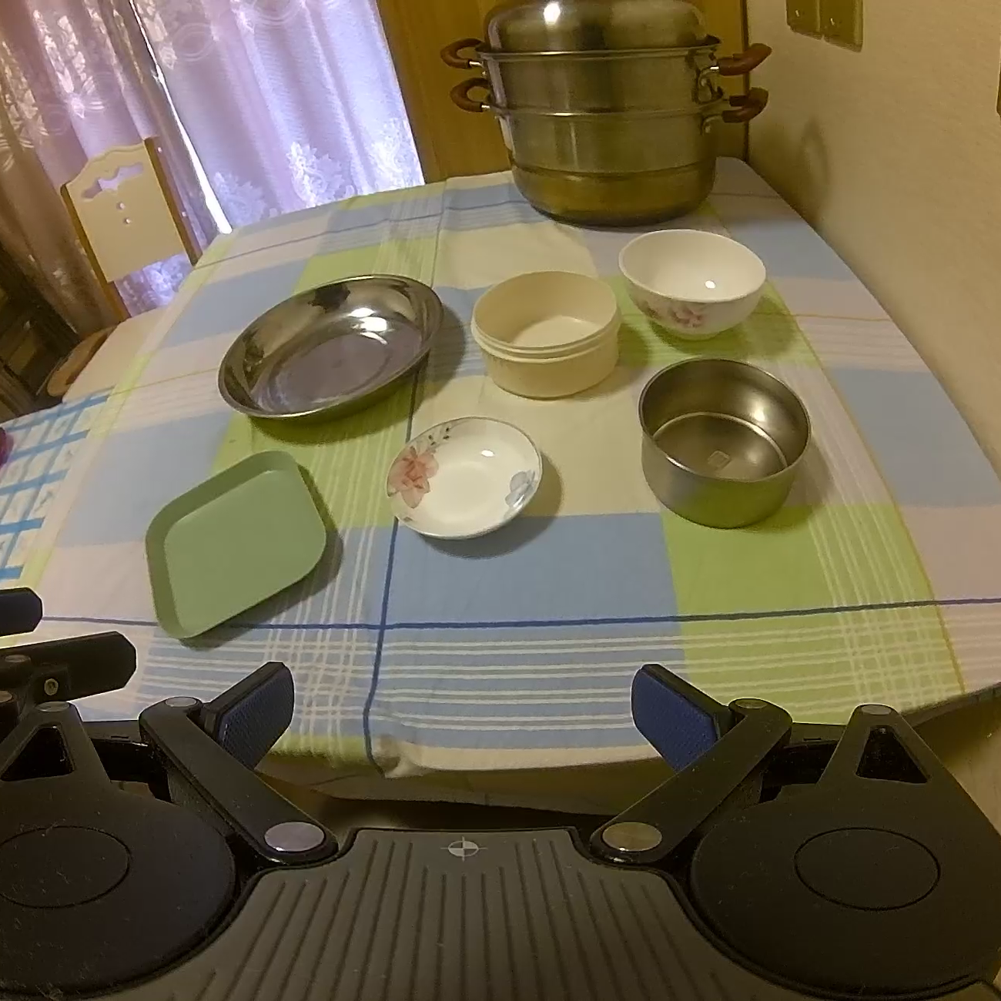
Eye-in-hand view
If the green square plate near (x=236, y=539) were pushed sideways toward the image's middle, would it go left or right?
right
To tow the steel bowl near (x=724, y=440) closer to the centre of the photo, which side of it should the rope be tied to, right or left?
left
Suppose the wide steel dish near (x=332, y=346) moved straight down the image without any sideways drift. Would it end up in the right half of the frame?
no
